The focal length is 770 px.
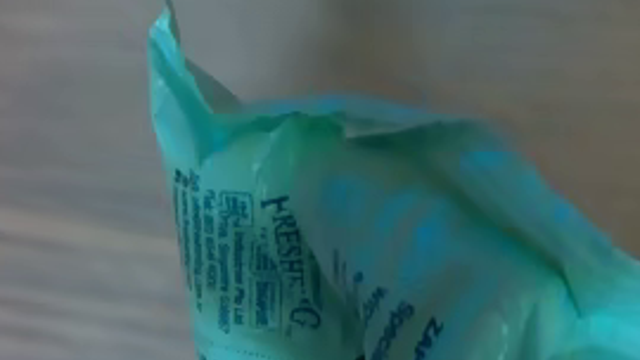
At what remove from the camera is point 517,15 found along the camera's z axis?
23.7cm

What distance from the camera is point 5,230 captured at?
0.265 metres

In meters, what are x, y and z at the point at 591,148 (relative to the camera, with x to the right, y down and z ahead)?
(0.092, -0.011, 0.249)

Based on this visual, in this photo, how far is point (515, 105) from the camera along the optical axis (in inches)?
9.68

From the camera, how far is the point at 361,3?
0.783 ft

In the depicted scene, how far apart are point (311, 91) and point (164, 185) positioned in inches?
2.21

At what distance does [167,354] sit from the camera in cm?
27.6

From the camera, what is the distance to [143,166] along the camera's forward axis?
257 millimetres

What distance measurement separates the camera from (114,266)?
267 millimetres

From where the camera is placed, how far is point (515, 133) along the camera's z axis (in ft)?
0.815

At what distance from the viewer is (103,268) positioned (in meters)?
0.267

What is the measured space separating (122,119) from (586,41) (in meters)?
0.150

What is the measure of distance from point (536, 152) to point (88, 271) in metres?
0.151

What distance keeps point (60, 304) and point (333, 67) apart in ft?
0.388

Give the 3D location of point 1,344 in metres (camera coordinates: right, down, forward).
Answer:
(-0.101, 0.053, 0.276)

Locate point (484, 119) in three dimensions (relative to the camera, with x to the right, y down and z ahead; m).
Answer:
(0.055, -0.020, 0.247)
